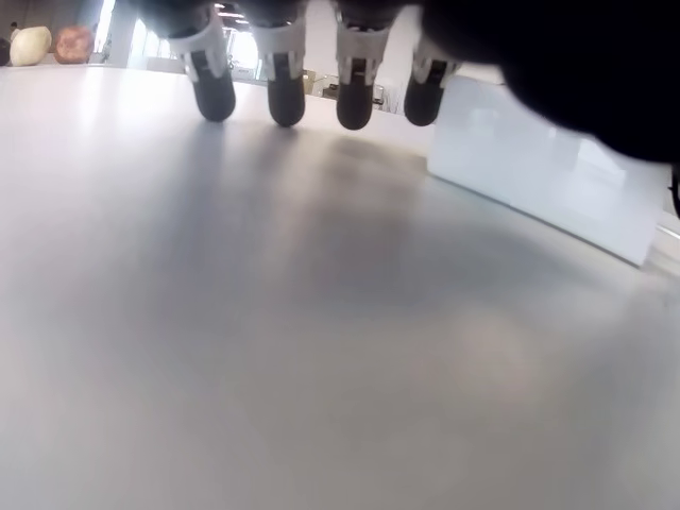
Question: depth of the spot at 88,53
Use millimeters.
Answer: 588

